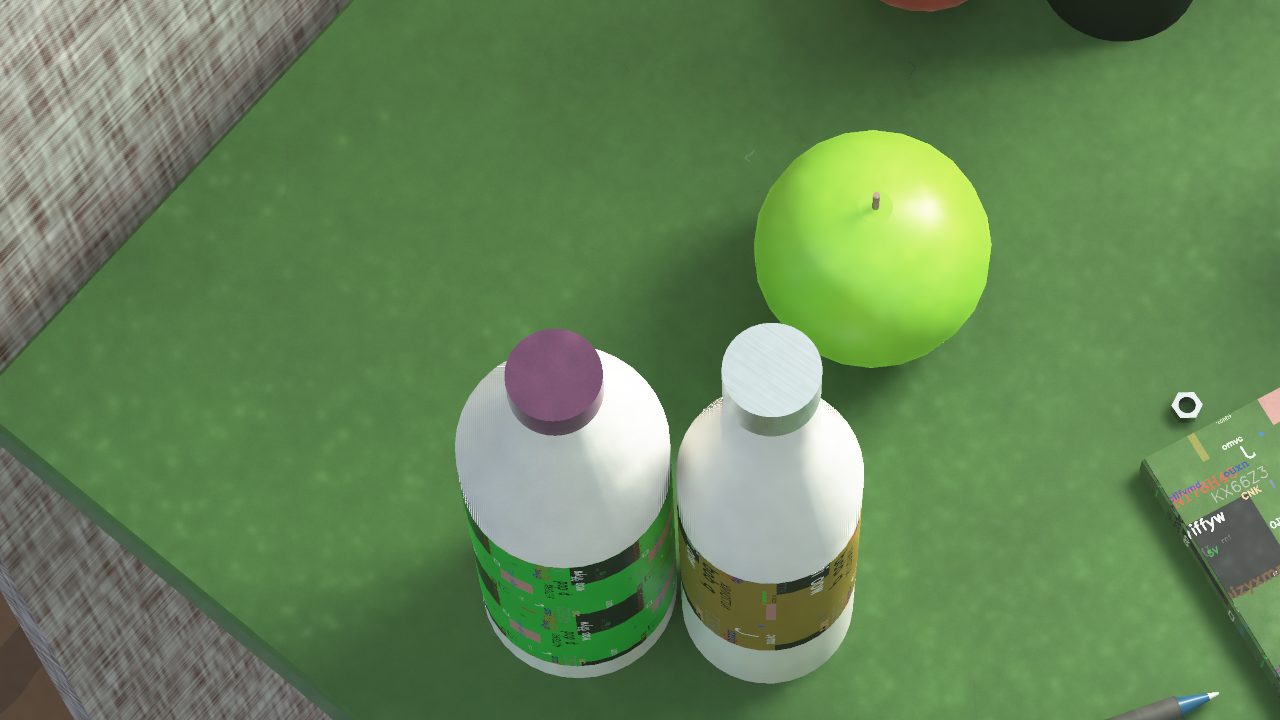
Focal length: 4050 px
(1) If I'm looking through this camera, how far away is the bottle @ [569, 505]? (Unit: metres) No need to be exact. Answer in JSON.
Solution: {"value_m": 1.3}
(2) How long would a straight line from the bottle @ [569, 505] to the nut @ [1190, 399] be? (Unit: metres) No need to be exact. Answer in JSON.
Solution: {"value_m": 0.3}
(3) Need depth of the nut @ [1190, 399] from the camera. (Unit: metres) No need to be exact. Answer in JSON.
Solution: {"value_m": 1.4}
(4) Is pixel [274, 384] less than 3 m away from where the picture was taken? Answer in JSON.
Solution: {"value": true}
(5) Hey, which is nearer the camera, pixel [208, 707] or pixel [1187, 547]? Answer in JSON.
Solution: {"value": "pixel [1187, 547]"}
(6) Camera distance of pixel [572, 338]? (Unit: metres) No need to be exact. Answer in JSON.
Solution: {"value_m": 1.2}
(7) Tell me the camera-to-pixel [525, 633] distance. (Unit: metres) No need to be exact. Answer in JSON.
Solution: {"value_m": 1.4}
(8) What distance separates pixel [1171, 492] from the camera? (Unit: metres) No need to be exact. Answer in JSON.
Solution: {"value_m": 1.4}
